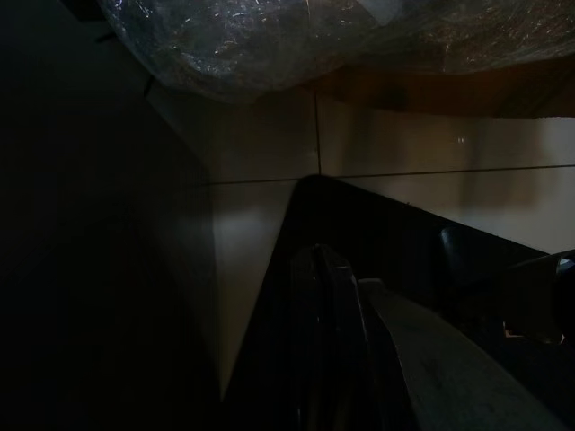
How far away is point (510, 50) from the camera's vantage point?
304mm

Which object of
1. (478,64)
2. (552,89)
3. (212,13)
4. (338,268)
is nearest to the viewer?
(338,268)

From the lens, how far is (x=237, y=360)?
0.581m

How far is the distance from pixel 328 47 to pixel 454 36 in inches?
4.12

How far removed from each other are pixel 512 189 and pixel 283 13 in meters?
0.552

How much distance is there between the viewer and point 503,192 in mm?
626

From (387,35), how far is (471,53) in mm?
85

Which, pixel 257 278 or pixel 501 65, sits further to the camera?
pixel 257 278

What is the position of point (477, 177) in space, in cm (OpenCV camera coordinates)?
(32.4, -6.9, 62.3)

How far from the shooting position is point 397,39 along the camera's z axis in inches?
11.16

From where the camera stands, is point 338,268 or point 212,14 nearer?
point 338,268

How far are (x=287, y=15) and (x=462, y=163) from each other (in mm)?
476

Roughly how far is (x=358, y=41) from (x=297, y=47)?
0.047 metres

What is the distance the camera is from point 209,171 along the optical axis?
58.7cm

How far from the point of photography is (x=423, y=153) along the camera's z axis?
617mm

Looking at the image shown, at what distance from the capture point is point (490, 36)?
29.1 centimetres

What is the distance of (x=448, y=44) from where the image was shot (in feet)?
0.976

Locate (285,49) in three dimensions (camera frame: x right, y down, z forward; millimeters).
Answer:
(-5, -130, 278)

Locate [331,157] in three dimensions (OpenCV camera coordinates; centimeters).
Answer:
(6.9, -10.0, 60.9)

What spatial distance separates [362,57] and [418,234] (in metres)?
0.374

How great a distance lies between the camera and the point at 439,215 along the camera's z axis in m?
0.616

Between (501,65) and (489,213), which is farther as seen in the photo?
(489,213)

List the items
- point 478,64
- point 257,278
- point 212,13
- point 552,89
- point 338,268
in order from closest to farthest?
point 338,268, point 212,13, point 478,64, point 552,89, point 257,278
